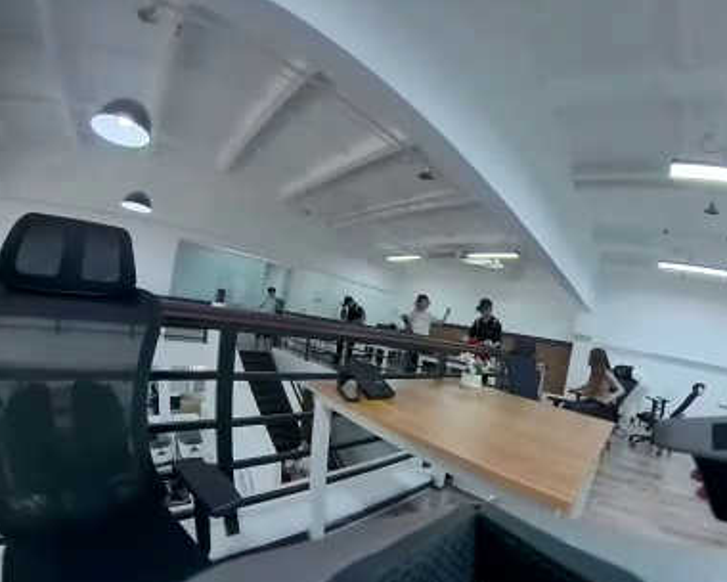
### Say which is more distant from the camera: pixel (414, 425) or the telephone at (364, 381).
telephone at (364, 381)

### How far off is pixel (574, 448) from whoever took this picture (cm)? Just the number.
59.4

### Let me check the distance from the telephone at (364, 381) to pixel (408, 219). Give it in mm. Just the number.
5714

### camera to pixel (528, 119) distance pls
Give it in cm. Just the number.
223.2

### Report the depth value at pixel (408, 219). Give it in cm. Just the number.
631.3

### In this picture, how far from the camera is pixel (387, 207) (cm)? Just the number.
600.2

